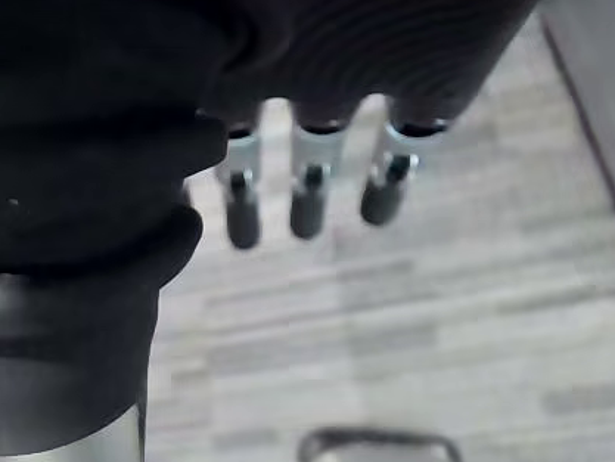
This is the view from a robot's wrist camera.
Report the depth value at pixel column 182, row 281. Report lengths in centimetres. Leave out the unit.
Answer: 70.0
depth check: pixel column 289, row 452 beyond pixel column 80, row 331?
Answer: Yes.
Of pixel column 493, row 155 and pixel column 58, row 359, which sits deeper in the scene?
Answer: pixel column 493, row 155
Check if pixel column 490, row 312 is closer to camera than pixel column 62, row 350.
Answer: No.
